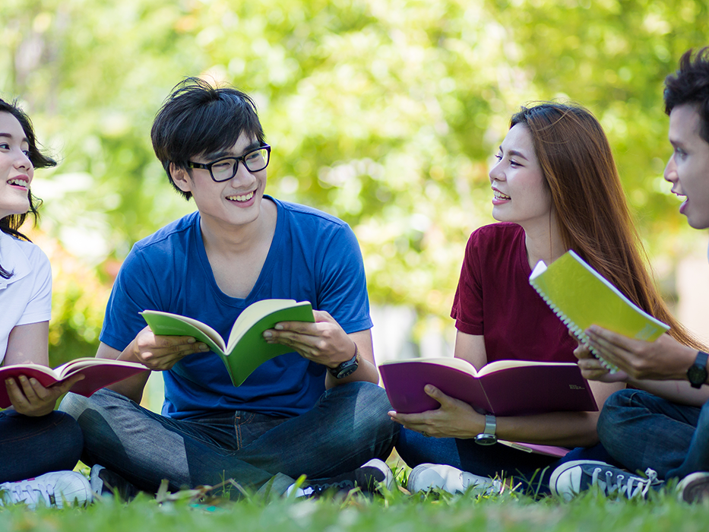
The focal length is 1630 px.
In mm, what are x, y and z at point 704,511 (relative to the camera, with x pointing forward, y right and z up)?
(3755, 804, -566)

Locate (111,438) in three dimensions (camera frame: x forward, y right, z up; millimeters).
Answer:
(5899, -882, -627)

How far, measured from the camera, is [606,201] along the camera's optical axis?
6.39 metres

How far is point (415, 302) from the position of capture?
589 inches

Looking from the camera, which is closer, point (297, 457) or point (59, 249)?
point (297, 457)

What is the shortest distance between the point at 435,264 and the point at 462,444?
318 inches

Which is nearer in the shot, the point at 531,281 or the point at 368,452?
the point at 531,281

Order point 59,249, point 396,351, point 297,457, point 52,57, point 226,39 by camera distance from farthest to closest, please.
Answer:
point 52,57 → point 396,351 → point 226,39 → point 59,249 → point 297,457

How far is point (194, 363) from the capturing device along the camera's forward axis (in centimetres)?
660

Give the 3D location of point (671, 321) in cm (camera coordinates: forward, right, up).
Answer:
(637, 124, -22)

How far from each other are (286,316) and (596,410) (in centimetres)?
132

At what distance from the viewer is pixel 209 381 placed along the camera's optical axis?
6.63 meters

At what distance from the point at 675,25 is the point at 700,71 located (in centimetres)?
813

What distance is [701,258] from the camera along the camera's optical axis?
2863cm

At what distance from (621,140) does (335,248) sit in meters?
6.64

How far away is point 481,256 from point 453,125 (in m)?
7.55

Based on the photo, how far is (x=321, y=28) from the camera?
48.7 feet

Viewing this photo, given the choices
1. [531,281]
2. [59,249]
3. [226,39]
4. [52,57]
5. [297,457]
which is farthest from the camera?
[52,57]

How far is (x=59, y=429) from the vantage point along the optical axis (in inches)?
228

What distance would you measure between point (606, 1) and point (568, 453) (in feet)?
23.6

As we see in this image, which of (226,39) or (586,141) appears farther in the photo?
(226,39)

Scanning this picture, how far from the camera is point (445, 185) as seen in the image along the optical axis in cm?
1463

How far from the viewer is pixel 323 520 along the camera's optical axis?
3.53 meters
